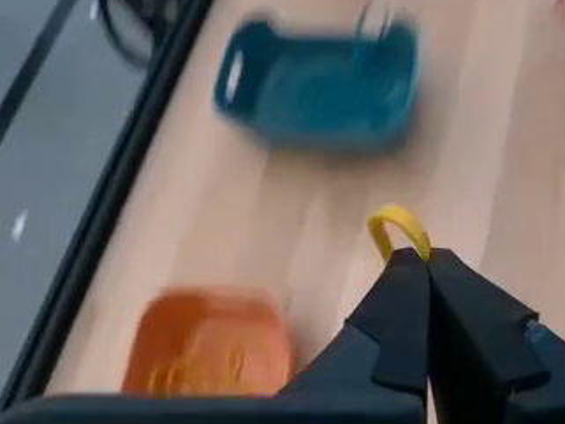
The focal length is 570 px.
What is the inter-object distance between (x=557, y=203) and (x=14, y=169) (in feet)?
5.546

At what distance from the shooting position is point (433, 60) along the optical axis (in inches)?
18.50

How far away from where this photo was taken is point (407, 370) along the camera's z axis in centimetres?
6.2

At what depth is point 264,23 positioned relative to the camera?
464mm

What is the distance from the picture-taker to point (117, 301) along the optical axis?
48.1 centimetres

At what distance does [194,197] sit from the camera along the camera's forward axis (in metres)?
0.494

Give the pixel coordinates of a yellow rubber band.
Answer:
(403, 222)

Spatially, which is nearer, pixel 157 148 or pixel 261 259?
pixel 261 259

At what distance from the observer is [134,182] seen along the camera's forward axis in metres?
0.517

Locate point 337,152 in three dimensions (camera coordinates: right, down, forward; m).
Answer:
(0.044, -0.047, 0.449)

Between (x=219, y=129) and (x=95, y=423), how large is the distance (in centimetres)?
48.3

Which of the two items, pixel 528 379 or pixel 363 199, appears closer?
pixel 528 379

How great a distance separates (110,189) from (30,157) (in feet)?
4.609

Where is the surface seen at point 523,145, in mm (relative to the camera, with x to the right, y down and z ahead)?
(187, -52, 418)

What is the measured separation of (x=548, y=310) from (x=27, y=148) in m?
1.712

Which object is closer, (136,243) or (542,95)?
(542,95)

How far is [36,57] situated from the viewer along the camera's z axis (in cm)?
194.2

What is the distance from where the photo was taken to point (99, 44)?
1.870 m
